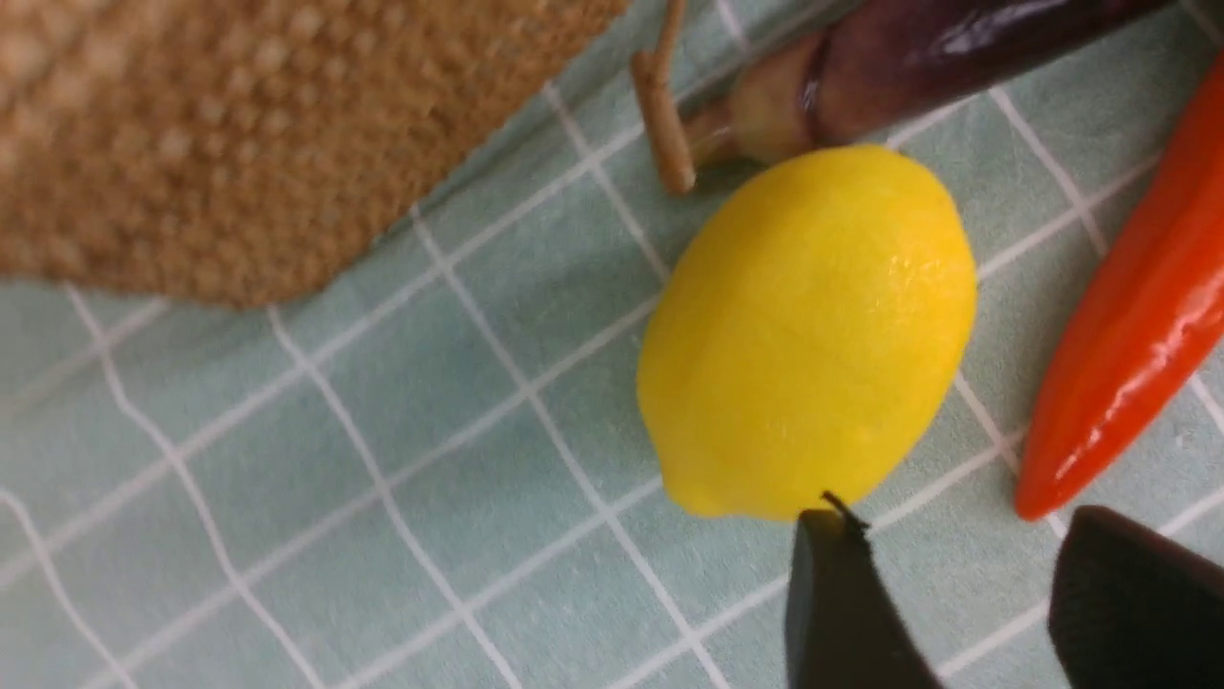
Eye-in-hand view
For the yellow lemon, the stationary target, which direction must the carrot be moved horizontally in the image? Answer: Left.
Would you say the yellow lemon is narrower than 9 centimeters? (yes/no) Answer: Yes.
